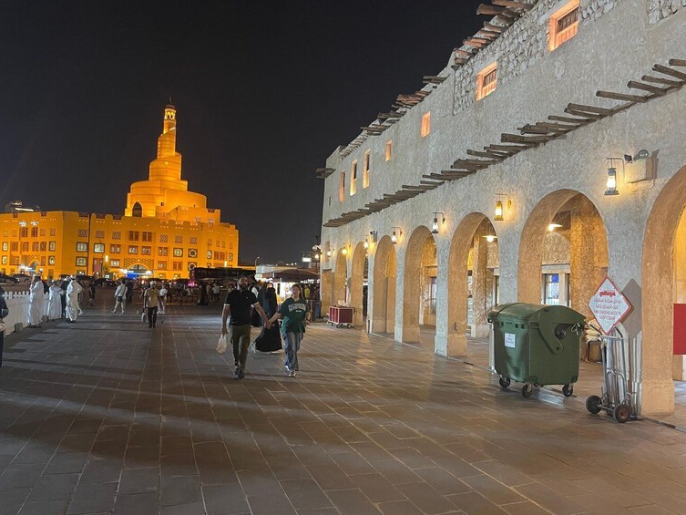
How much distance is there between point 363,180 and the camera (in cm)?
2031

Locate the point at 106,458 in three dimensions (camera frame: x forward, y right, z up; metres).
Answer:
(5.07, -2.21, -1.88)

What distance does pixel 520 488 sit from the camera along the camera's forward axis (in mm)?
4556

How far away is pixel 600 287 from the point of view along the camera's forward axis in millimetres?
7693

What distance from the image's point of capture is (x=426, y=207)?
568 inches

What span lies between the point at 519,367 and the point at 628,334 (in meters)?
1.62

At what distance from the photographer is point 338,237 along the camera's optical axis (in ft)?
77.0

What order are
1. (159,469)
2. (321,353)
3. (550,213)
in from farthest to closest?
(321,353)
(550,213)
(159,469)

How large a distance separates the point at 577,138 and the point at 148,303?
48.2 feet

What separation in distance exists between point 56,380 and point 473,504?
7.28 metres

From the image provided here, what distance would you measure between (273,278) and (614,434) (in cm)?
1925

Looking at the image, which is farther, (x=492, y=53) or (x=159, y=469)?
(x=492, y=53)

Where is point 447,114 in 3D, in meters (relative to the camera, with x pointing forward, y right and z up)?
(13.55, 2.62, 3.57)

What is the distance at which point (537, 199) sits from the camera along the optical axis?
9.69 meters

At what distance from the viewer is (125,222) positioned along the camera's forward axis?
7624cm

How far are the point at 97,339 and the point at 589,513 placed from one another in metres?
13.8

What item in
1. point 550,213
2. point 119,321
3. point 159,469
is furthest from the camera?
point 119,321

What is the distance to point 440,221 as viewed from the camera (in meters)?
13.4

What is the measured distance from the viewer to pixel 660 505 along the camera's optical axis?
427 centimetres

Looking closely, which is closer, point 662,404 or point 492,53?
point 662,404

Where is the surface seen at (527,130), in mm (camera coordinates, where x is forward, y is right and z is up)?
(8917, 3041, 2082)

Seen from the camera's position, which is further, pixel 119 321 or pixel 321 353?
pixel 119 321

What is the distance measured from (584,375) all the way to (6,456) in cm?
953
